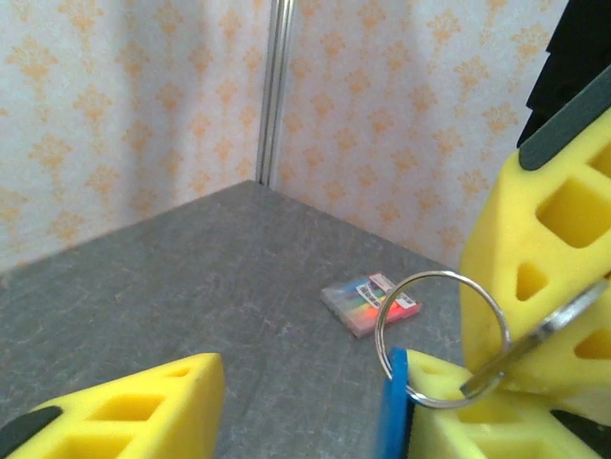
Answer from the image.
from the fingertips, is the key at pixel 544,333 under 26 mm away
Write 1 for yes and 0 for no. 0
